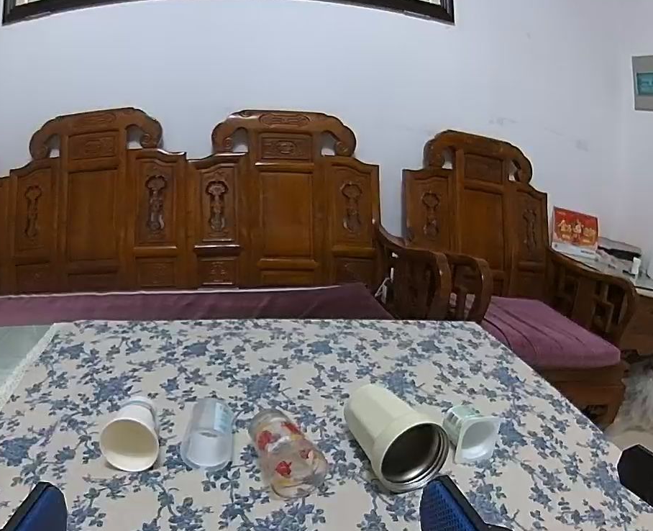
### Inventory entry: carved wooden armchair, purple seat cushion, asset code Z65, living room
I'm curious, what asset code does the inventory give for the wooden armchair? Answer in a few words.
Asset code Z65

### Which is further off, the small pale green cup located at <470, 433> or the surface at <460, 138>?
the surface at <460, 138>

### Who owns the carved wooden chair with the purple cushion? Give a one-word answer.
Unknown

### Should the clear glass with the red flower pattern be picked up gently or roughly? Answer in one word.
Gently

### Which is closer: the white paper cup located at <132, 440>, the carved wooden bench located at <138, 244>?
the white paper cup

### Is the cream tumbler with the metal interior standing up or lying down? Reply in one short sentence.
It is lying down on its side.

### Depth estimate for the surface at <312, 245>, please. Measure in m.
1.62 metres

